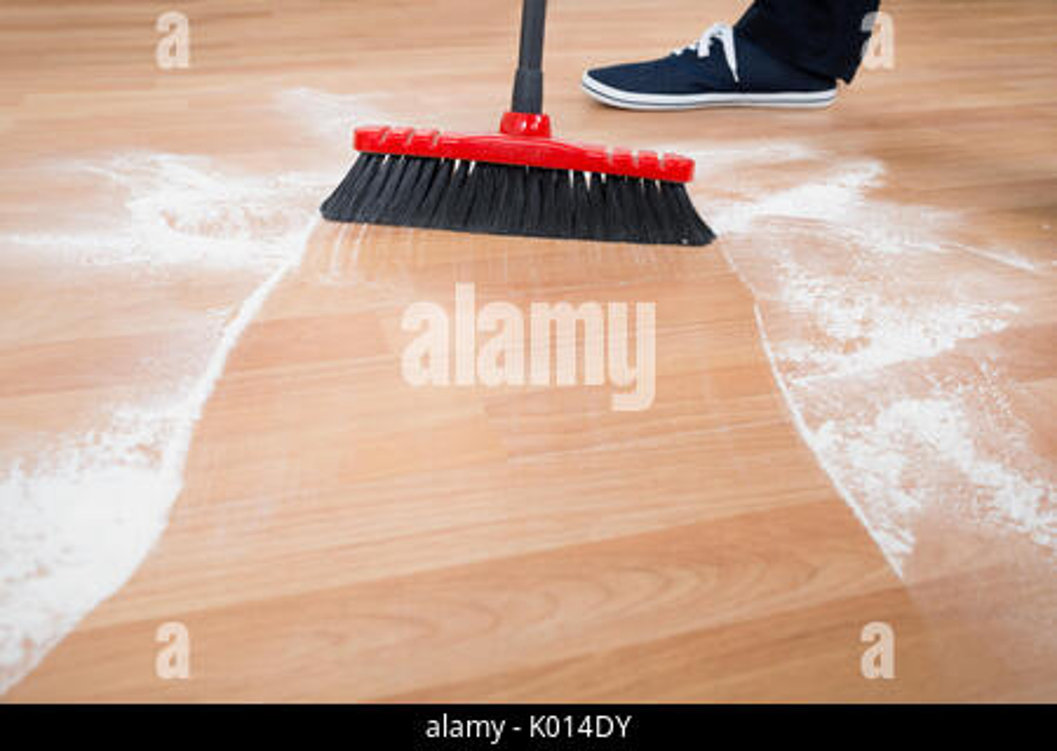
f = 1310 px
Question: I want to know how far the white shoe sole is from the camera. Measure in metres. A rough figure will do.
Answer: The camera is separated from the white shoe sole by 1.4 m.

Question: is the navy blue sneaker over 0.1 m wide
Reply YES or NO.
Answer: NO.

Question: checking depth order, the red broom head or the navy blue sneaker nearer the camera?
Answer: Looking at the red broom head and the navy blue sneaker, what sits nearer the lens is the red broom head.

